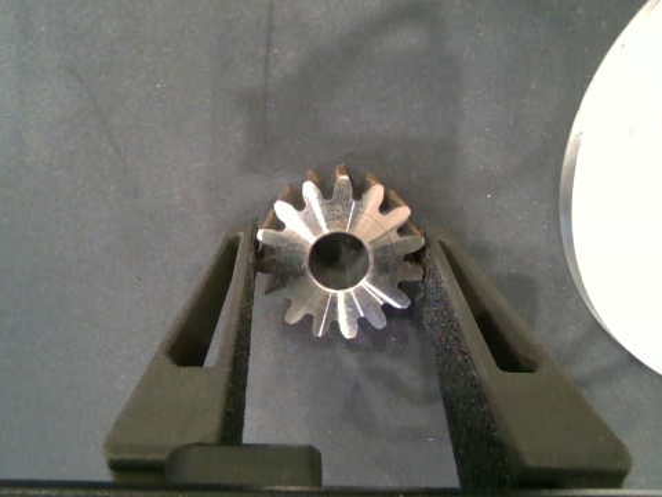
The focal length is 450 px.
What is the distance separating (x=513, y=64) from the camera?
0.120 m

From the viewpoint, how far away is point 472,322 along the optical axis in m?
0.089

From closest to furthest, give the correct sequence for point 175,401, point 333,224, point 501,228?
1. point 175,401
2. point 333,224
3. point 501,228

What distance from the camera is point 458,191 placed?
0.422 feet

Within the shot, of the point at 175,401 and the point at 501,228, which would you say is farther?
the point at 501,228

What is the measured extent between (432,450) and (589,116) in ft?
0.373

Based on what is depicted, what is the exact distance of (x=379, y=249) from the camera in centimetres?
11.4

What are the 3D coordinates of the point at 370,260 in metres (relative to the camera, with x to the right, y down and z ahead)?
(0.010, 0.003, 0.114)

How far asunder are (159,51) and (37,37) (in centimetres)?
3.4

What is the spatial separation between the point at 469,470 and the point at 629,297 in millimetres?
81

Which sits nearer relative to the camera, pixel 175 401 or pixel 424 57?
pixel 175 401

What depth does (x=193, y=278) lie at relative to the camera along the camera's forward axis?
0.445 ft

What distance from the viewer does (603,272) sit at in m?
0.130

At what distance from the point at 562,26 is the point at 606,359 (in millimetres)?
99

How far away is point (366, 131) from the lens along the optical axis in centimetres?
12.3

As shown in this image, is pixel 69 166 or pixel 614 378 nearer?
pixel 69 166

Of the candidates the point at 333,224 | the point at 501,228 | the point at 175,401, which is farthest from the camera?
the point at 501,228

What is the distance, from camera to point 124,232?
13.1 centimetres

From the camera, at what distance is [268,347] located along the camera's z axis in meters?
0.143

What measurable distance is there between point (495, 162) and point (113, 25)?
0.360ft

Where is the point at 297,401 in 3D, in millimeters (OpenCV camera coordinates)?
(-12, 51, 149)

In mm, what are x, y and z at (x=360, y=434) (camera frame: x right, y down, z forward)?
(10, 63, 153)

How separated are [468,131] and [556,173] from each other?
0.028 m
